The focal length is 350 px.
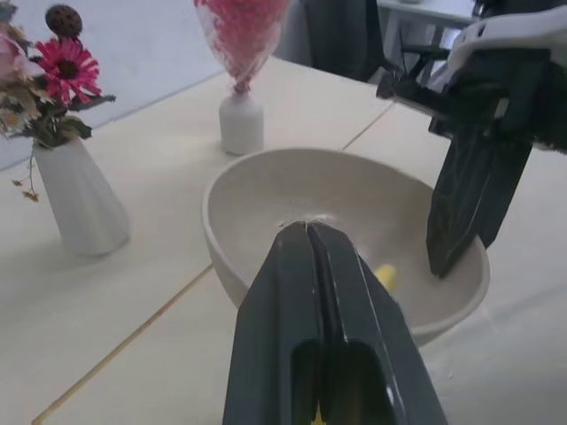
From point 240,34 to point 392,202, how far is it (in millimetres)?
301

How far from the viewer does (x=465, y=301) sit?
0.141 meters

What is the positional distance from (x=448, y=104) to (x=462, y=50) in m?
0.023

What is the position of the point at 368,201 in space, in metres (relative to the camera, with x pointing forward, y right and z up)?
(0.226, 0.056, 0.008)

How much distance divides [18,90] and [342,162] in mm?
246

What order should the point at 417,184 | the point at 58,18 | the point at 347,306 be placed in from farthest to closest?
the point at 58,18 → the point at 417,184 → the point at 347,306

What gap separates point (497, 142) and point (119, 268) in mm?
346

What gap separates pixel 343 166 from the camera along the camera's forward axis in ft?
0.749

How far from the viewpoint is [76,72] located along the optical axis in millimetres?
276

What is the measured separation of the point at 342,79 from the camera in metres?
0.772

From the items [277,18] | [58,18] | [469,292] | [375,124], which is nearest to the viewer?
[469,292]

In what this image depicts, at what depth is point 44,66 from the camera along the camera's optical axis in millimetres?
259

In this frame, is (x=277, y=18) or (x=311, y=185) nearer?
(x=311, y=185)

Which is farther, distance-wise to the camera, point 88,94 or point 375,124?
point 375,124

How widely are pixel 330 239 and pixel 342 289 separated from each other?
0.050ft

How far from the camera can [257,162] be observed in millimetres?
210

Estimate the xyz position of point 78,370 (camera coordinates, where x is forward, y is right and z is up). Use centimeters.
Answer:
(27.7, -16.4, -12.6)

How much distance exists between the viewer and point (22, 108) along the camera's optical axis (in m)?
0.266

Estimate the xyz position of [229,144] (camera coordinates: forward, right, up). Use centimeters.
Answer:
(53.5, -8.2, 10.6)

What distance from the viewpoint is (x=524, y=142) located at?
0.481 ft

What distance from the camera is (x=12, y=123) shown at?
10.22 inches

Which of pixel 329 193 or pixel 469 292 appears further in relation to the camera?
pixel 329 193

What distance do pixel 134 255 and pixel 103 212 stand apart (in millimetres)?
56
